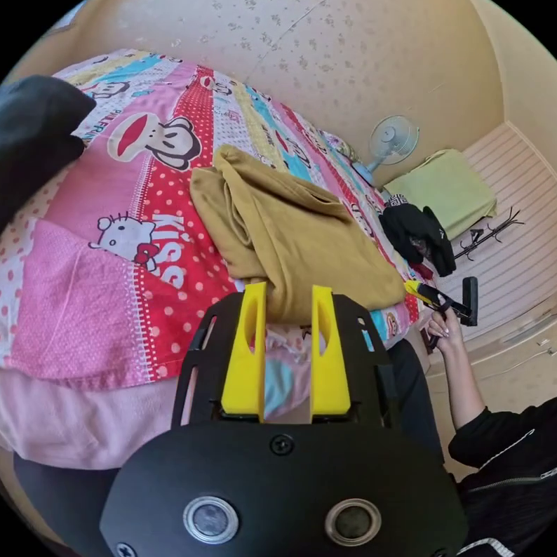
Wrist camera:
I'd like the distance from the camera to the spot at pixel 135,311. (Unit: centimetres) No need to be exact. around 15 cm
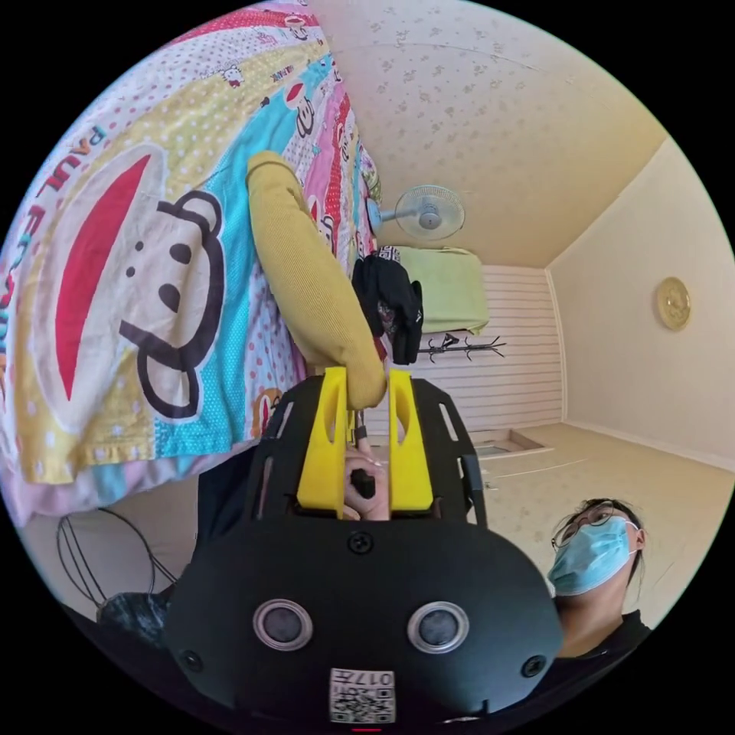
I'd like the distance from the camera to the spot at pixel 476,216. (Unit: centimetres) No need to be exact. around 167 cm
